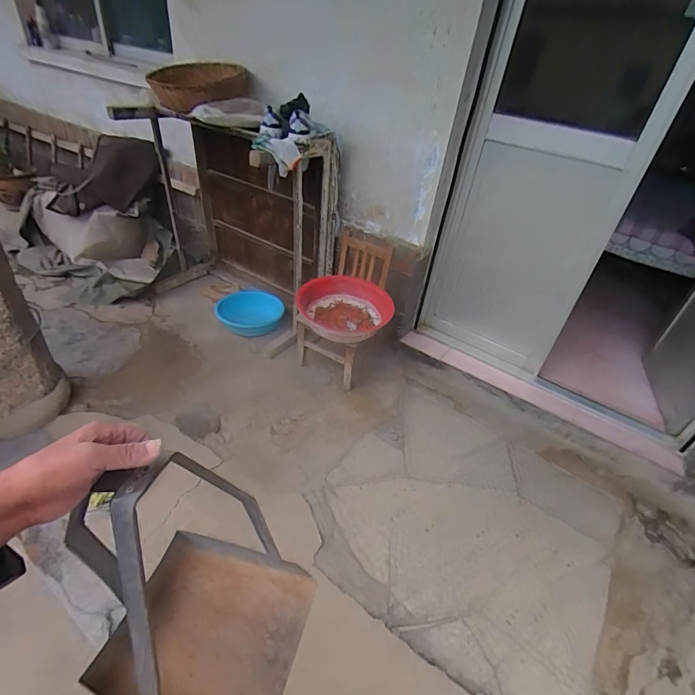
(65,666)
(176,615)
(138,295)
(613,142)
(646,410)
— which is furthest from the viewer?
(138,295)

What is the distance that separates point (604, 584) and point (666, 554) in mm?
273

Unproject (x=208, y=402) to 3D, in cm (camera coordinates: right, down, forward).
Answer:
(-57.5, 22.8, 162.9)

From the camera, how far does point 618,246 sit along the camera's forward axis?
2299 millimetres

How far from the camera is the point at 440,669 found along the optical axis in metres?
0.973

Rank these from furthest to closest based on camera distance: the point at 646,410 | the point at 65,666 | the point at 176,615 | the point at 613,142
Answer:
the point at 646,410
the point at 613,142
the point at 65,666
the point at 176,615

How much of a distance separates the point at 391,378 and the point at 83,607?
1298mm

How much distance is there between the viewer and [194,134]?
1561 mm

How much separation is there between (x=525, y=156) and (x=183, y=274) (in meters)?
1.709

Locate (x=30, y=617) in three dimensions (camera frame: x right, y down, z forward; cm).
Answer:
(-79.9, 68.0, 99.4)

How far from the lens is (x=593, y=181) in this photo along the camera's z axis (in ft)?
4.633

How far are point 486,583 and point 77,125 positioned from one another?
2.839 meters

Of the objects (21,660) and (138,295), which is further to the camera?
(138,295)

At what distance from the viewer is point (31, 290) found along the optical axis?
1.877 metres

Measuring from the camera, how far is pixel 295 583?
730 mm

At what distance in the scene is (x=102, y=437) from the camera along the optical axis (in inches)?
14.64

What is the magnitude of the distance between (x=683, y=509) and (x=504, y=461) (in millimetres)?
624

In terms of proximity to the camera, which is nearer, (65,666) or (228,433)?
(65,666)

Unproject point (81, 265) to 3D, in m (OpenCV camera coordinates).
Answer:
(-1.355, -0.420, 2.005)

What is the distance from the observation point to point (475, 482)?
1422mm

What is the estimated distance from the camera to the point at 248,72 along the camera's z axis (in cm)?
144.3

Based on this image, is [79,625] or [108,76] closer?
[79,625]

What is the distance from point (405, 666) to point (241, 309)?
1448mm
